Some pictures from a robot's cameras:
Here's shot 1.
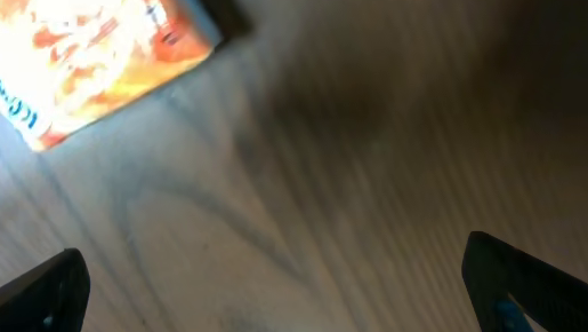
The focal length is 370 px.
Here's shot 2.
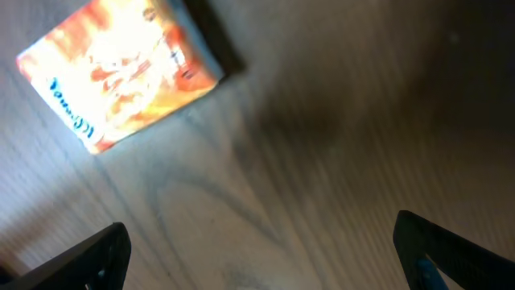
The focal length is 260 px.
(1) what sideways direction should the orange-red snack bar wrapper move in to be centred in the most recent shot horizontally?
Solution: right
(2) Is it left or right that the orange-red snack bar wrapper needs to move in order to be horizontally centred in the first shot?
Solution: right
